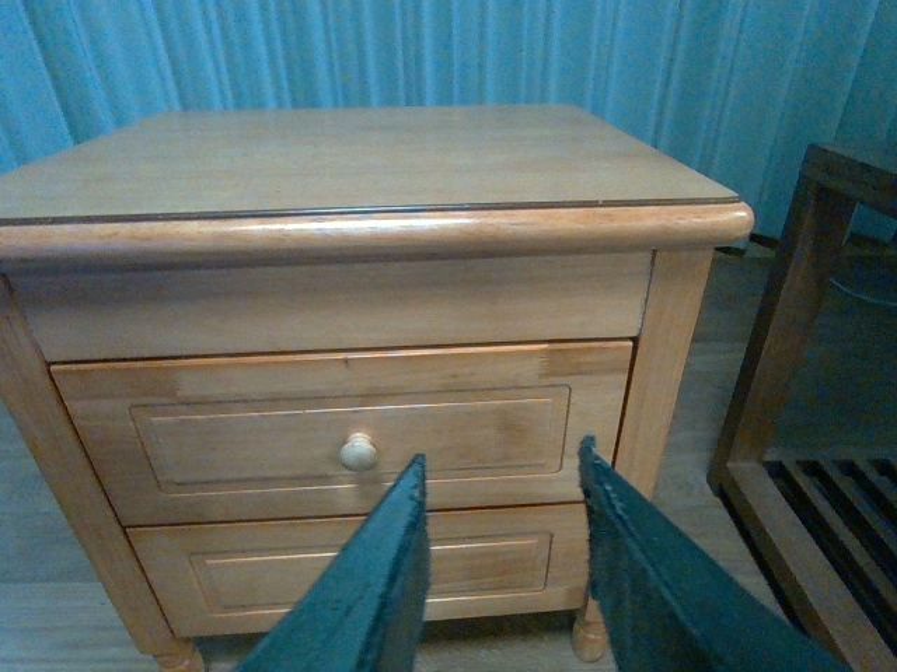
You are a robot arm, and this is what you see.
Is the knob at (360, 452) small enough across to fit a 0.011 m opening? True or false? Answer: False
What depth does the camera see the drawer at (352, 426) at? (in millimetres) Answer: 382 mm
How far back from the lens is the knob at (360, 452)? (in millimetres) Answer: 377 mm
